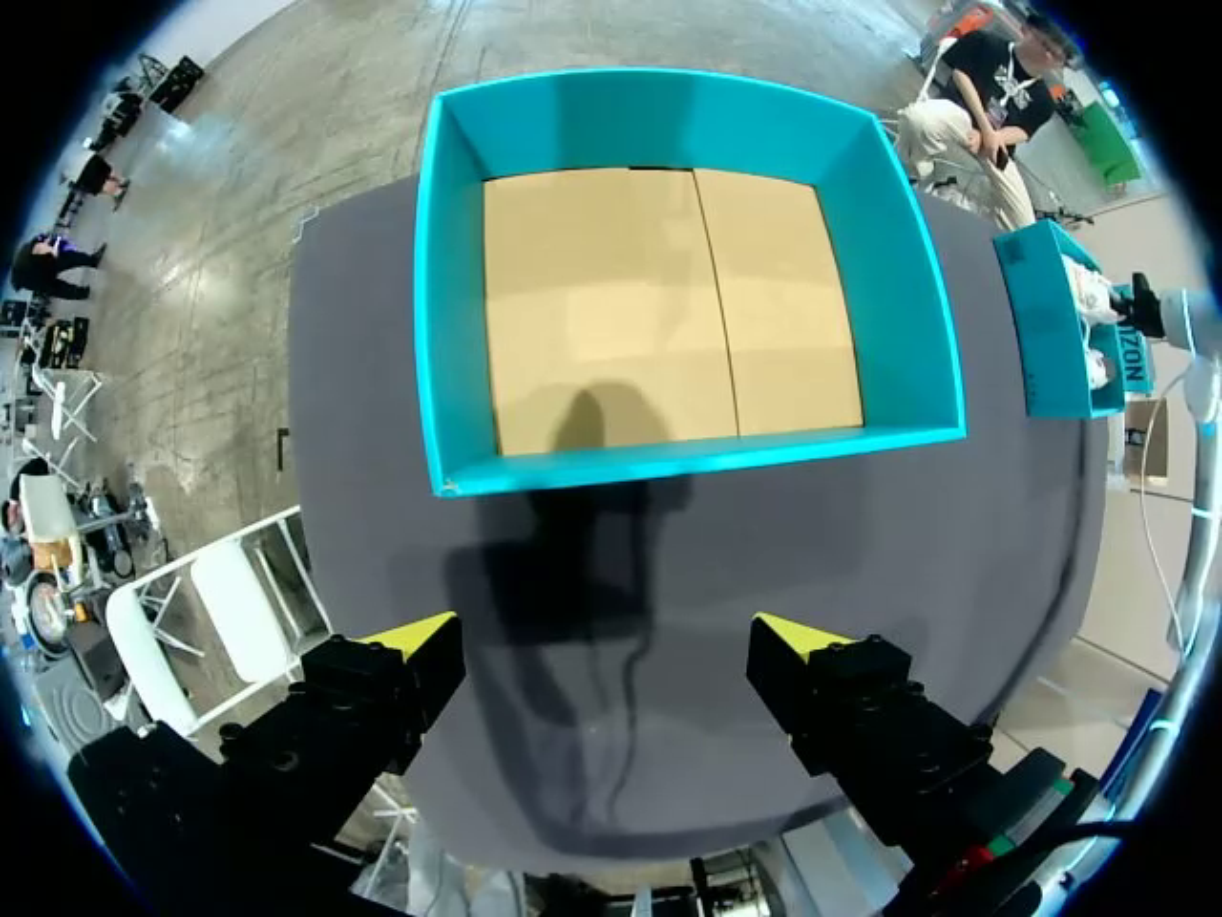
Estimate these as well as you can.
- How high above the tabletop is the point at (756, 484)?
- 0.0 in
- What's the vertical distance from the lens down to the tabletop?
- 13.7 in
